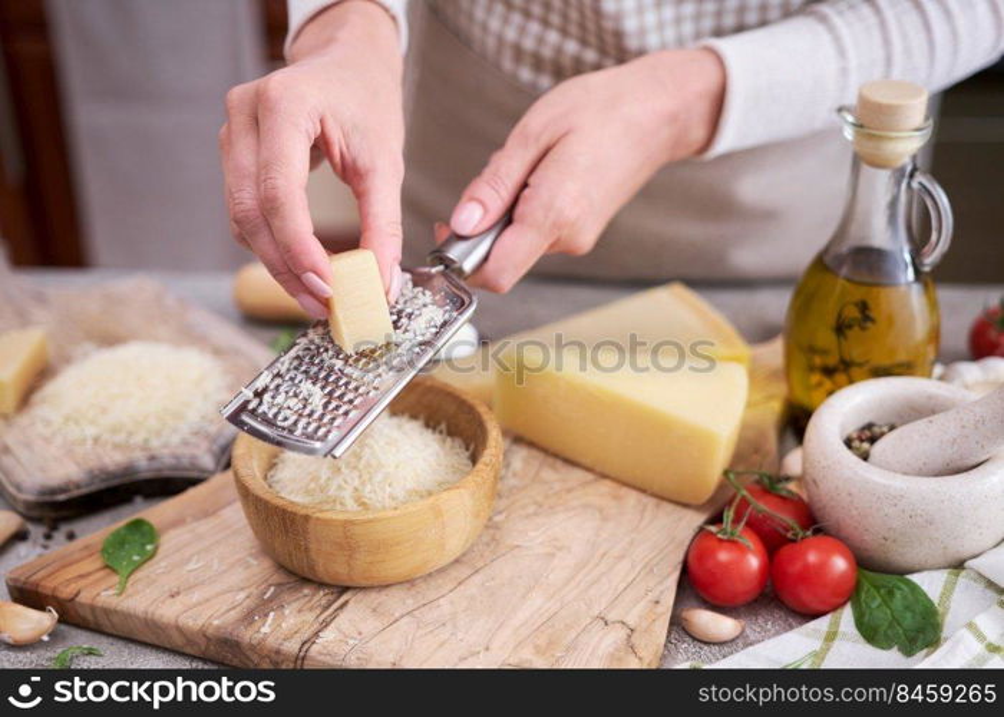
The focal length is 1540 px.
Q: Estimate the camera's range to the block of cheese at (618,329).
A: 883 mm
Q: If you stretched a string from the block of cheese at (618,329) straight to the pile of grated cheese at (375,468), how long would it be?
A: 215 mm
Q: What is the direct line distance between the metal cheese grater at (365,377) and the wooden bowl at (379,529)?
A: 72 mm
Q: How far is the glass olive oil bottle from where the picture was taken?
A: 785 mm
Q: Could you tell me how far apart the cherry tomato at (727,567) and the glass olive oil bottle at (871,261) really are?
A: 186 mm
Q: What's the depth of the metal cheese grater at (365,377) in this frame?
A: 710 mm
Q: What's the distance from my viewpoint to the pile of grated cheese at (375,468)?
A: 723 mm
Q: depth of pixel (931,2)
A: 841 mm
